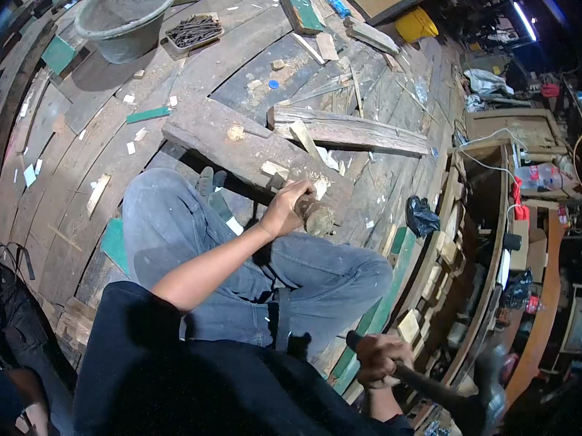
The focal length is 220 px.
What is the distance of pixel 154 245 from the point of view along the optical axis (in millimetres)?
308

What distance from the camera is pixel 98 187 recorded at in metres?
0.42

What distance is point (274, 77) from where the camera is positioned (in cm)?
63.5

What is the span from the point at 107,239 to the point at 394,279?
1067mm

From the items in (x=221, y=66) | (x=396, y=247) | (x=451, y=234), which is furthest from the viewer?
(x=451, y=234)

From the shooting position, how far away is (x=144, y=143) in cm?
47.4

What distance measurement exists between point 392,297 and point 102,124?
127.3 centimetres

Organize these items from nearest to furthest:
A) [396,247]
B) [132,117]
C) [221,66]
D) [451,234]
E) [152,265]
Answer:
1. [152,265]
2. [132,117]
3. [221,66]
4. [396,247]
5. [451,234]

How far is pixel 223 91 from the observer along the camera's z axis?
56.3 centimetres

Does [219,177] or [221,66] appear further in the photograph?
[221,66]

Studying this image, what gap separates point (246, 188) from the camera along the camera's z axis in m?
0.59

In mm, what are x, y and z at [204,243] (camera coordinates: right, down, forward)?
(-154, 46, 375)

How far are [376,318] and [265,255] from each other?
64.2 cm

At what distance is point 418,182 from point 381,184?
37.4 centimetres

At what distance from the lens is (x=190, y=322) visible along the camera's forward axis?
33.8 centimetres

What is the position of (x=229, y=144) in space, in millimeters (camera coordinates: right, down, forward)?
(-147, -180, 506)

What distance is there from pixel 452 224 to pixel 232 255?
1346mm

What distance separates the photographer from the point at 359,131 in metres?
0.75

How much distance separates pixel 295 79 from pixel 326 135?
0.24 metres

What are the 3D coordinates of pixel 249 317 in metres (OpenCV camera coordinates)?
(-0.082, 0.202, 0.416)

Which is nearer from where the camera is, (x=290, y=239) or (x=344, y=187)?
(x=290, y=239)

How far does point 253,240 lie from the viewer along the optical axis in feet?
1.25

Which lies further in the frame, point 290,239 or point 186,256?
point 290,239
